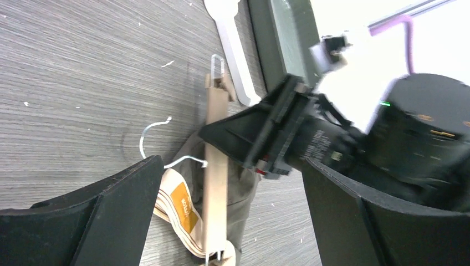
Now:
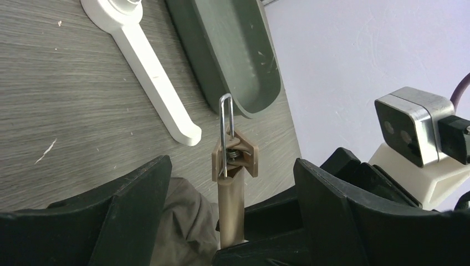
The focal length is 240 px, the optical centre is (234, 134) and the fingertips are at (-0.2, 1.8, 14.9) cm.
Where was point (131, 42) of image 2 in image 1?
[226, 26]
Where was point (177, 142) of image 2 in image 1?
[241, 103]
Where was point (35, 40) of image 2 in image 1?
[177, 7]
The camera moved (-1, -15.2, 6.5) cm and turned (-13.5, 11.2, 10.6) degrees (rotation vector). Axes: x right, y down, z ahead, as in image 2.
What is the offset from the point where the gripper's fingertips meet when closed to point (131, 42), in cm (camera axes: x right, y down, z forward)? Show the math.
Same point in image 1: (226, 26)
Lens distortion: small
Without the rotation = (226, 26) rotated by (13.5, -11.2, -10.6) degrees = (143, -49)
Shift in y = -49 − 42 = -91 px
Pixels from centre = -49 − 134 = -183 px
Depth = (focal length × move down − pixels from centre × move ahead) ÷ shift = (240 × (-15.2) − (-183) × 6.5) ÷ (-91) = (-3648 − (-1189.5)) ÷ (-91) = -2458.5 ÷ (-91) = 27.0 cm
Right of the camera ≈ -11.8 cm
Down from the camera ≈ -10.5 cm
Offset = (right, down, depth) − fingertips = (-11.8, -10.5, 27.0) − (-0.2, 1.8, 14.9) = (-11.6, -12.3, 12.1) cm
Would closing now pinch that exact spot? no
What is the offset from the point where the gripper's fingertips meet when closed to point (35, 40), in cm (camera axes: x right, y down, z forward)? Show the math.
Same point in image 1: (177, 7)
Lens distortion: small
Without the rotation = (177, 7) rotated by (13.5, -11.2, -10.6) degrees = (73, -72)
Shift in y = -72 − 40 = -112 px
Pixels from centre = -72 − 134 = -206 px
Depth = (focal length × move down − pixels from centre × move ahead) ÷ shift = (240 × (-15.2) − (-206) × 6.5) ÷ (-112) = (-3648 − (-1339)) ÷ (-112) = -2309 ÷ (-112) = 20.6 cm
Right of the camera ≈ -17.4 cm
Down from the camera ≈ -8.2 cm
Offset = (right, down, depth) − fingertips = (-17.4, -8.2, 20.6) − (-0.2, 1.8, 14.9) = (-17.2, -10.0, 5.7) cm
Would closing now pinch that exact spot? no
